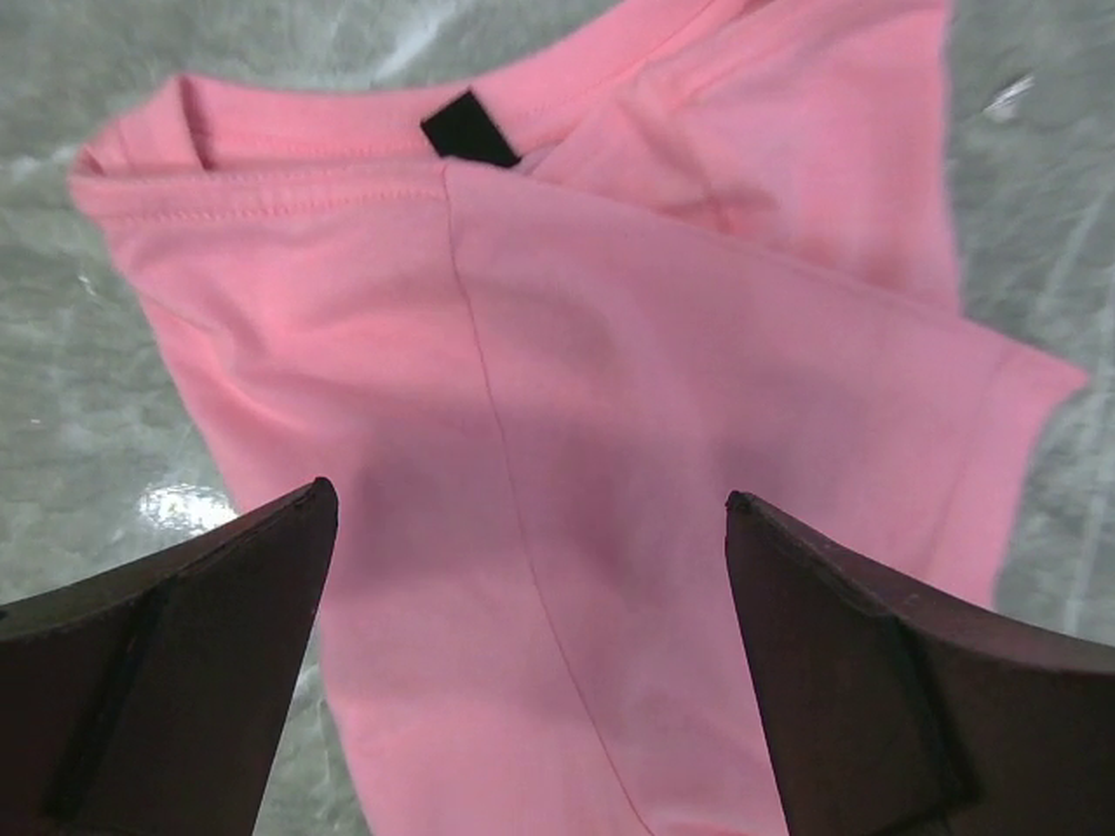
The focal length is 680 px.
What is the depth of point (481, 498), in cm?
19.2
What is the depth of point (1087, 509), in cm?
20.8
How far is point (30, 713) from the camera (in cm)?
6.5
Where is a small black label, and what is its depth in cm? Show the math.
Position in the image: (467, 128)
Endpoints: (451, 155), (495, 124)
Apparent size = √((495 - 451)² + (155 - 124)²) = 54 px
Physical size ≈ 1.4 cm
Distance from the camera = focal length · physical size / apparent size = 680 · 1.4 / 54 = 17.6 cm
